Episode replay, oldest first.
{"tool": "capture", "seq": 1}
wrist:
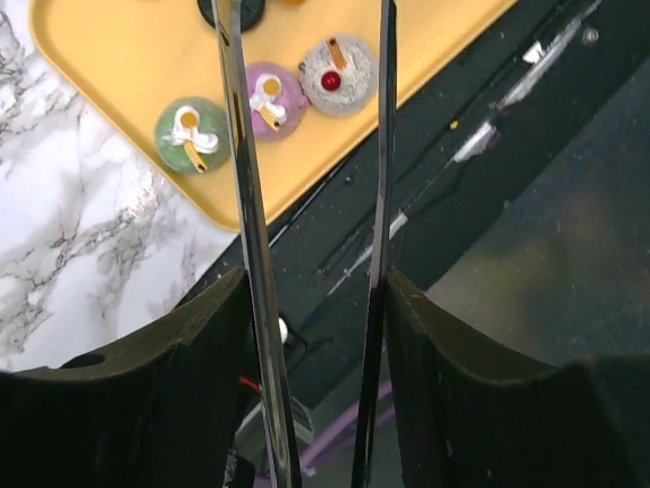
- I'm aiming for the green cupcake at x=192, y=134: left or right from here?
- left
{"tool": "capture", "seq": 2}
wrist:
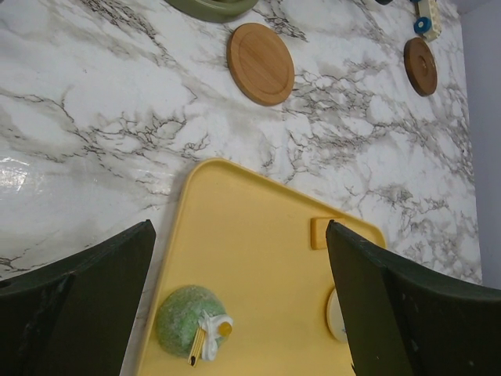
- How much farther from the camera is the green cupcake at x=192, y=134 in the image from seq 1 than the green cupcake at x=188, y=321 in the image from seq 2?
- 7.5 cm
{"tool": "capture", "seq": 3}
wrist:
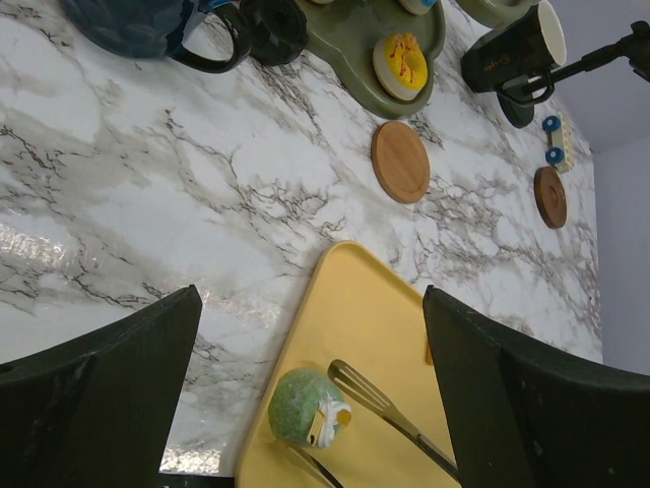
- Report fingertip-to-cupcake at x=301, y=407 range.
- 15.3 cm
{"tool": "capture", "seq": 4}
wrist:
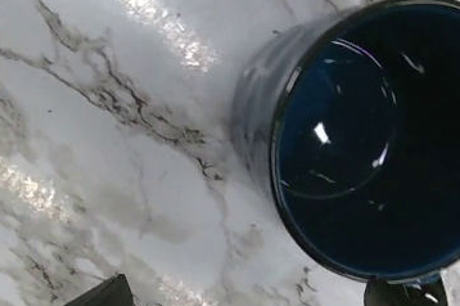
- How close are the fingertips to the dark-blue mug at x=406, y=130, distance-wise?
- 12.0 cm
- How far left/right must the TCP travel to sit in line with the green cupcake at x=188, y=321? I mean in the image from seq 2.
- 4.1 cm left
